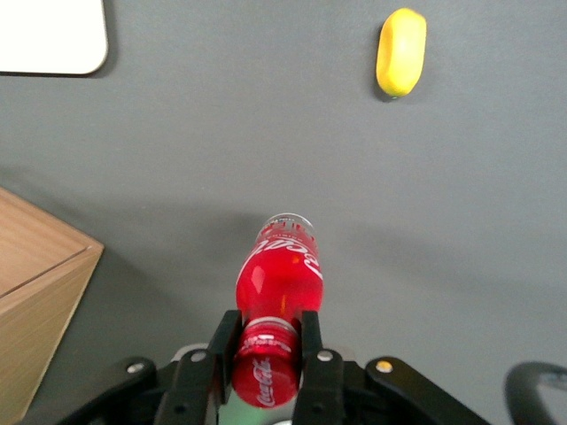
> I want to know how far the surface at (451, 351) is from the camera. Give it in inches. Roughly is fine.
19 inches
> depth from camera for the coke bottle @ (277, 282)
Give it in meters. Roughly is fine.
0.17 meters
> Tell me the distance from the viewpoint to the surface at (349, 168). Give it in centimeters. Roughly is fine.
42 centimeters
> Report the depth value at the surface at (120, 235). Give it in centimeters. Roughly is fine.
46 centimeters
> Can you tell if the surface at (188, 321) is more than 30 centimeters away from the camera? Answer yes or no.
yes
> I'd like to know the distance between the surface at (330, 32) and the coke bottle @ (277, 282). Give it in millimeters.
316 millimeters
